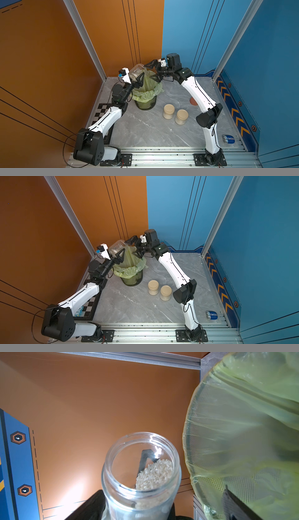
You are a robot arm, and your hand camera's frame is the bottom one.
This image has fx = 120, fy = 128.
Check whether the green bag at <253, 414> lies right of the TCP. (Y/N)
Y
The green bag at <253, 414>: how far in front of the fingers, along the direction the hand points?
roughly 15.9 centimeters
